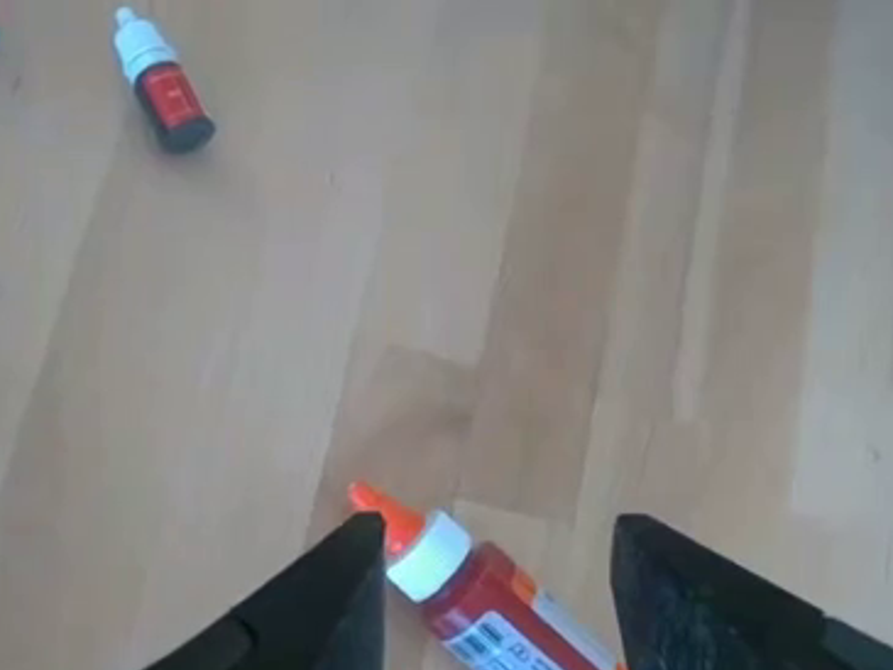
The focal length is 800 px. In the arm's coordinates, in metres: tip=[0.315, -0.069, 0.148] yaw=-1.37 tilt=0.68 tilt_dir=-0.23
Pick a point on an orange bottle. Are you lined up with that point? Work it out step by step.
Orange bottle: at (500, 627)
Where the gripper would land if it went straight down: (298, 611)
Error right in the image: about 0.057 m
Error up in the image: about -0.005 m
Image right, in the arm's axes = (cos(yaw), sin(yaw)) = (cos(-1.37), sin(-1.37)) = (0.199, -0.980)
Image up, in the arm's axes = (-sin(yaw), cos(yaw)) = (0.980, 0.199)
Move = error right * image right + error up * image up = 0.057 * (0.199, -0.980) + (-0.005) * (0.980, 0.199) = (0.006, -0.057) m
Target = tip + move = (0.315, -0.069) + (0.006, -0.057) = (0.321, -0.126) m
Distance to move = sqrt(0.006^2 + (-0.057)^2) = 0.057 m
Lined up (within 0.02 m)? 0.057 >= 0.02, so no
